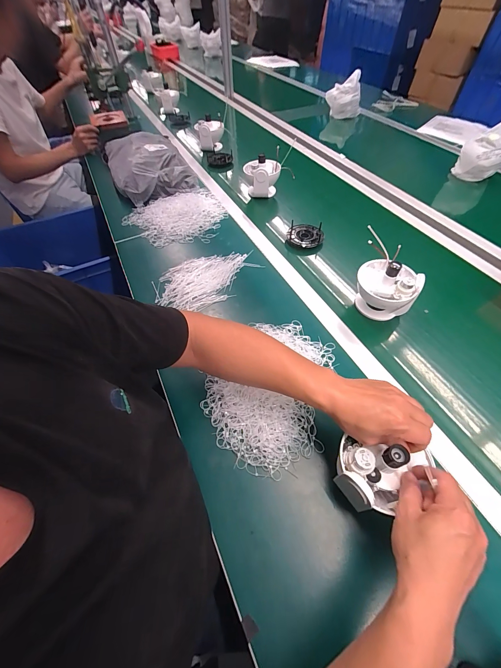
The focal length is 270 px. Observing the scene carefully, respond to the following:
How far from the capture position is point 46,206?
1198 millimetres

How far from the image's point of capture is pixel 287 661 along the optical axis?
301mm

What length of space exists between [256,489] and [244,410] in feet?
0.38

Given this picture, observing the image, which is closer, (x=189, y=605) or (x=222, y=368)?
(x=189, y=605)

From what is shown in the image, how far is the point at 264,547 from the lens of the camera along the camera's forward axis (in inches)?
14.23

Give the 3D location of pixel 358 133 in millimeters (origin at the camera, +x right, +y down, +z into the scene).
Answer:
(540, -1004, 1370)

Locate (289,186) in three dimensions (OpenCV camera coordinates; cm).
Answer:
(12.9, -48.2, 89.4)

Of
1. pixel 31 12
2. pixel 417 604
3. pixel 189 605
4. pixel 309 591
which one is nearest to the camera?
pixel 417 604

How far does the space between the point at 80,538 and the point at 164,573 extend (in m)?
0.11

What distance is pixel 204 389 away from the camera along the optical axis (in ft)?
1.63

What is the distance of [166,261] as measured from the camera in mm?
713

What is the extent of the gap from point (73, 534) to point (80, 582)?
0.095 feet

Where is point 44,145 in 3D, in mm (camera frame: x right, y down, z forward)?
(-837, -767, 1111)

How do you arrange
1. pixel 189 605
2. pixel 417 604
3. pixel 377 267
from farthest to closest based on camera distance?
1. pixel 377 267
2. pixel 189 605
3. pixel 417 604

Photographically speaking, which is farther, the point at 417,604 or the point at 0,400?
the point at 417,604

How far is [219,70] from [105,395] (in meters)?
2.73

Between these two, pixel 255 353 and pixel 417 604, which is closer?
pixel 417 604

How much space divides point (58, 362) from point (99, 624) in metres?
0.19

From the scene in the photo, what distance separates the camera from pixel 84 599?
0.18m

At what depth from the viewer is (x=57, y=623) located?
0.527 ft

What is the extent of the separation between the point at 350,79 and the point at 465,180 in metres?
0.78

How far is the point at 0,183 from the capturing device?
3.648ft

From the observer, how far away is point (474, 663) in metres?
0.29
